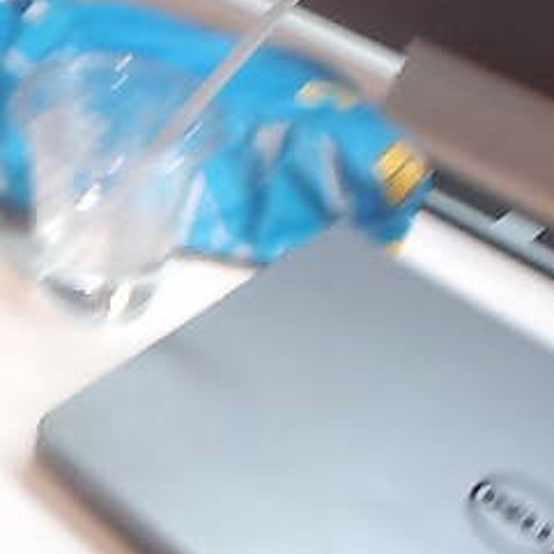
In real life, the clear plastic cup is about 12 centimeters long.
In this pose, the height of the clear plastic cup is 10 centimeters.
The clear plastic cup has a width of 7 centimeters.
